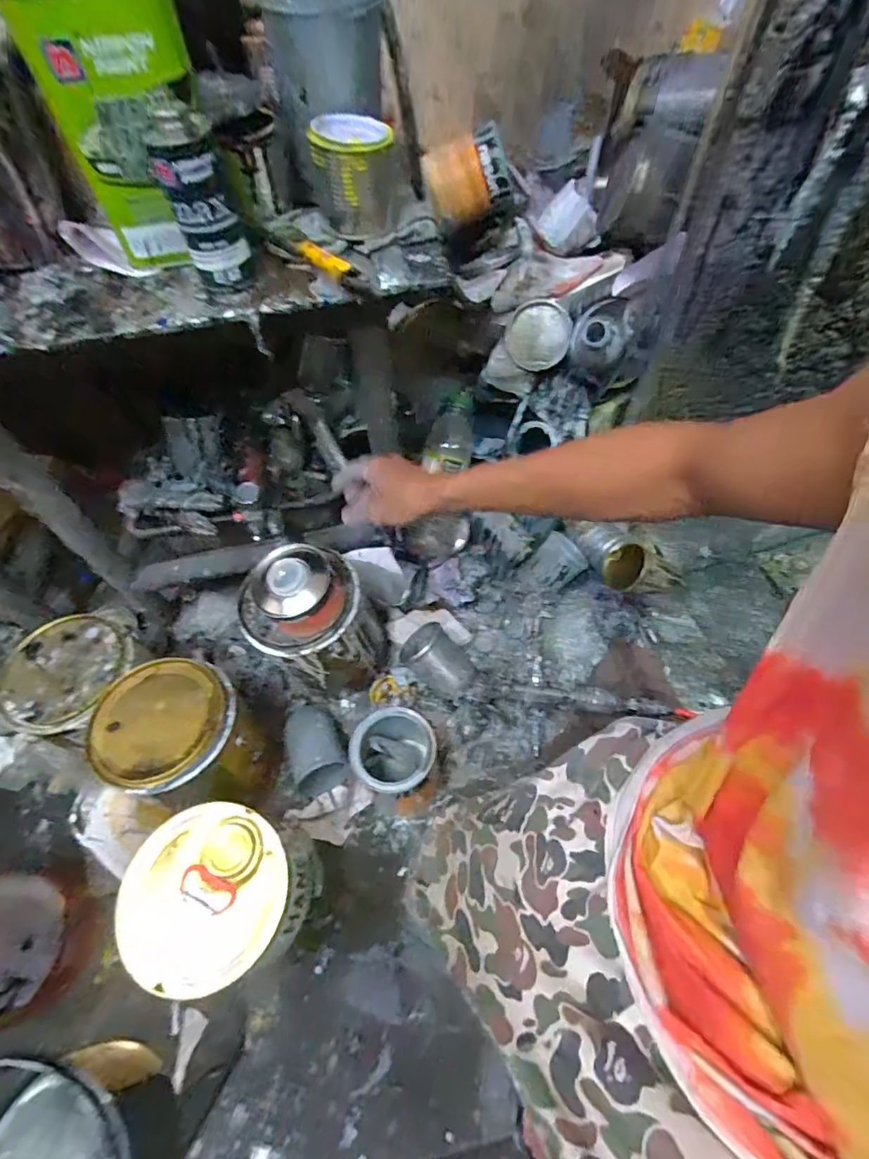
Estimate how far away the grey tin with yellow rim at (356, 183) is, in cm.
47.6
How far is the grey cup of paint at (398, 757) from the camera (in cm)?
71.3
